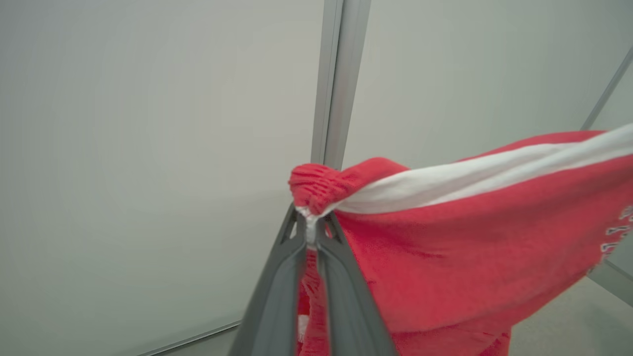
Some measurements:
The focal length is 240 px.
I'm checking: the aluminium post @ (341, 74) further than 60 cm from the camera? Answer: no
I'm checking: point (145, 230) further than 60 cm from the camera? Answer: no
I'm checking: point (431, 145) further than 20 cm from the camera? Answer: yes
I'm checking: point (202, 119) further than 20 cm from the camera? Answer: yes
